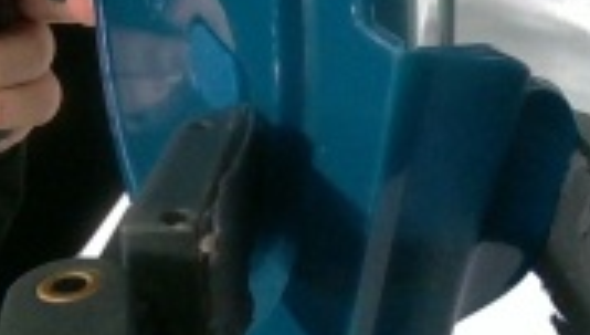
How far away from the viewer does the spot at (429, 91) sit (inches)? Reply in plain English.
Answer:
About 2.9 inches from the camera.
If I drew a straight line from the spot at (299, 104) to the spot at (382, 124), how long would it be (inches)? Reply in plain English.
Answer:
It comes to 0.6 inches.
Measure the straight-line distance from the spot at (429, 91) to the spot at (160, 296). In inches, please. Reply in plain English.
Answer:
~1.3 inches
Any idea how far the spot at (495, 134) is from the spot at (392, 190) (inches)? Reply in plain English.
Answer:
Roughly 0.5 inches in a straight line.
